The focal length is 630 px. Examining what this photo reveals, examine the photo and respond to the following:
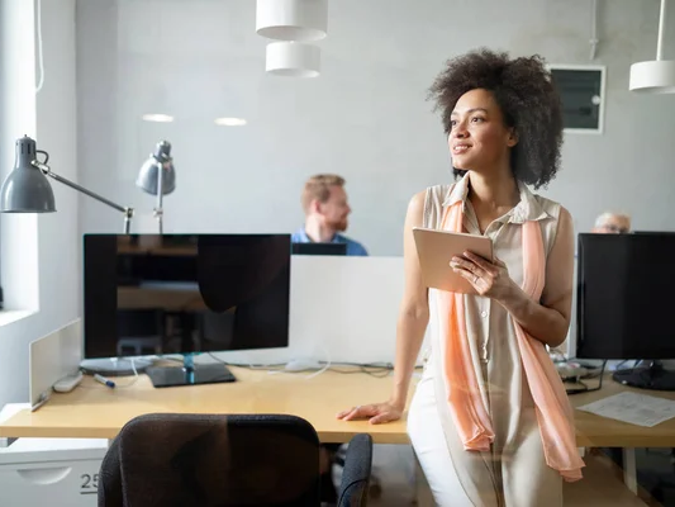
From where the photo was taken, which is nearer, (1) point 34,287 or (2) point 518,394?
(2) point 518,394

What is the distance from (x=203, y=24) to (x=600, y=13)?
1195 mm

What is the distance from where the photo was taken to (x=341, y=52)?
6.19 feet

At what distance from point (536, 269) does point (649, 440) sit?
585mm

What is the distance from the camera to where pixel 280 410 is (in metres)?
1.69

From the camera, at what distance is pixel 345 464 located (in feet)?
4.15

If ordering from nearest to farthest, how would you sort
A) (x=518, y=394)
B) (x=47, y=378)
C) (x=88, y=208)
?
1. (x=518, y=394)
2. (x=47, y=378)
3. (x=88, y=208)

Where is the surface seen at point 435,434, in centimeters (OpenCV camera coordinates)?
(22, 41, 144)

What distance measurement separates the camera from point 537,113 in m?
1.29

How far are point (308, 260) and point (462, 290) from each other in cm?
76

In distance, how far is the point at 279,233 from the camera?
1.97m

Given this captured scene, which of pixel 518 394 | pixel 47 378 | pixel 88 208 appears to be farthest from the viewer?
pixel 88 208

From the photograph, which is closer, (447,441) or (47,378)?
(447,441)

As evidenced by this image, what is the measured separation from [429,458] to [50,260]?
1.38 metres

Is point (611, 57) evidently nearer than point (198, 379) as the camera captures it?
Yes

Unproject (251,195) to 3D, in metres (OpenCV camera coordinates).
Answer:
(-0.29, -0.20, 2.16)

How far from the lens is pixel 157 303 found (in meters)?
1.85

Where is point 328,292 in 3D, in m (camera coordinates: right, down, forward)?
(-0.03, 0.12, 1.98)

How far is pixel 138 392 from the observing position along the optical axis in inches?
71.2

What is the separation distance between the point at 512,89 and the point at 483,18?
0.52 metres

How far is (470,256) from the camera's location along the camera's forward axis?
125 cm

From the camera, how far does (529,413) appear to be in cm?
136

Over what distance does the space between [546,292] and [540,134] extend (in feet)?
1.07
